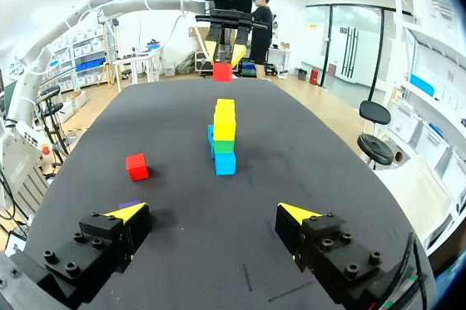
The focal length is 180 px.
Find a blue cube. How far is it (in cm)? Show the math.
Pixel: (225, 160)
Edge pixels: (215, 163), (235, 163)
Size in pixels = 235 − 215 = 20 px
Real size ≈ 3.2 cm
Depth = focal length × real size ÷ size in pixels = 180 × 3.2 ÷ 20 = 28.8 cm
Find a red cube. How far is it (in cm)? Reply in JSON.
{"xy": [136, 167], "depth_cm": 24.6}
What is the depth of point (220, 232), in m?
0.200
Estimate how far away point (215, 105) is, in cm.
51.4
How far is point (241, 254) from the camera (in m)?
0.174
